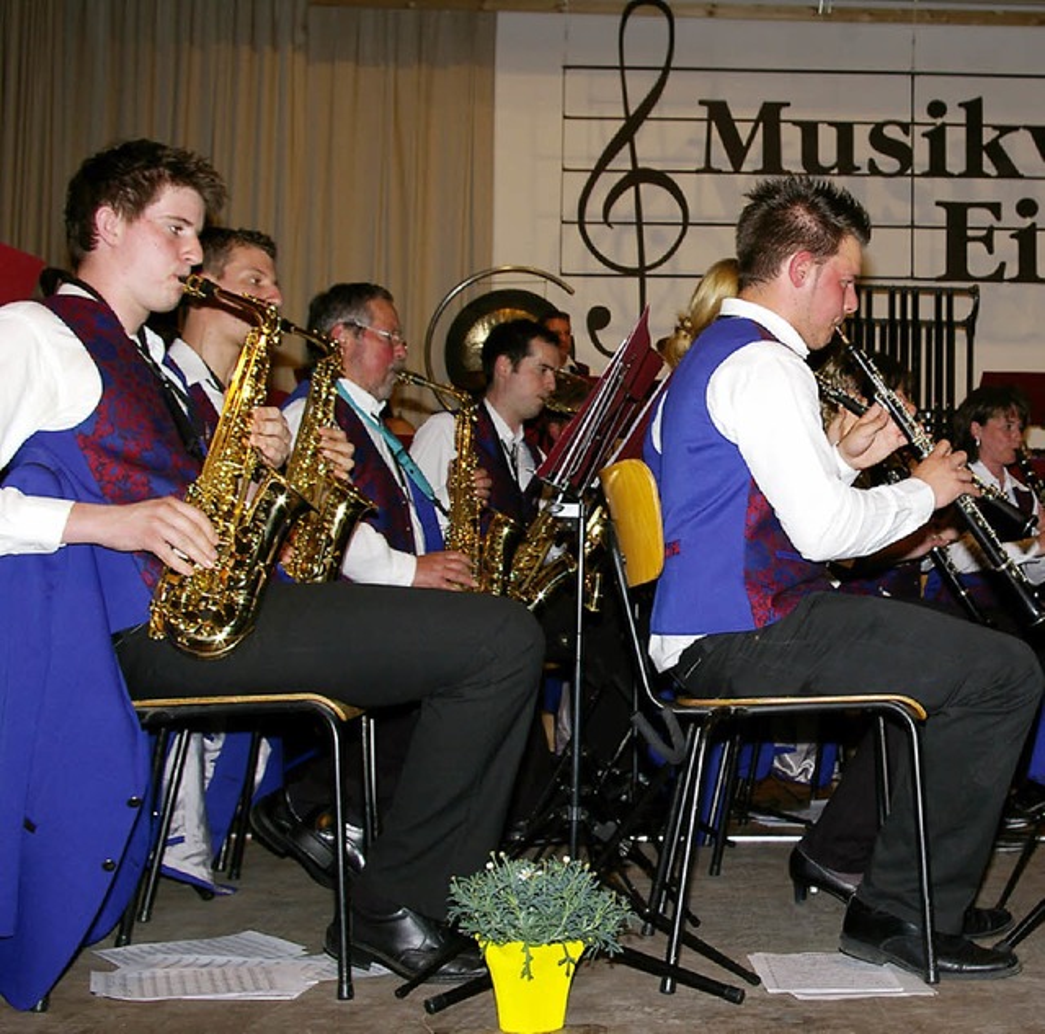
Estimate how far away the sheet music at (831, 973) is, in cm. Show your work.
Opposite edges: (762, 986), (931, 986)
Actual span ≈ 31.4 cm
Span in pixels = 931 - 762 = 169 px
Focal length ≈ 1390 px
Distance from the camera = focal length * actual span / span in pixels = 1390 * 31.4 / 169 = 258.3 cm
